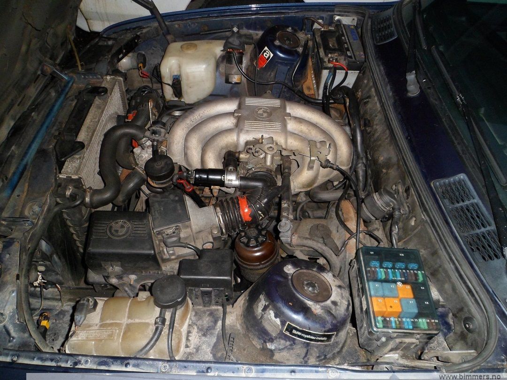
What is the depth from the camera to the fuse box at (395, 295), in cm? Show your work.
Opposite edges: (379, 246), (379, 357)
Real size across the line of sight ~ 24.1 cm
Apparent size = 357 - 246 = 111 px
Focal length ~ 400 px
Depth = focal length * real size / apparent size = 400 * 24.1 / 111 = 86.8 cm
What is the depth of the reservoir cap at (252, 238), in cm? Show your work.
Opposite edges: (237, 238), (266, 238)
Real size across the line of sight ~ 6.7 cm
Apparent size = 266 - 237 = 29 px
Depth = focal length * real size / apparent size = 400 * 6.7 / 29 = 92.4 cm
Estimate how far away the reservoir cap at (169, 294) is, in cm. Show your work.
Opposite edges: (151, 293), (187, 293)
Real size across the line of sight ~ 7.7 cm
Apparent size = 187 - 151 = 36 px
Depth = focal length * real size / apparent size = 400 * 7.7 / 36 = 85.6 cm
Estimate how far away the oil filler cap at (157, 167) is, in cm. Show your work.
Opposite edges: (144, 168), (174, 168)
Real size across the line of sight ~ 8.3 cm
Apparent size = 174 - 144 = 30 px
Depth = focal length * real size / apparent size = 400 * 8.3 / 30 = 110.7 cm
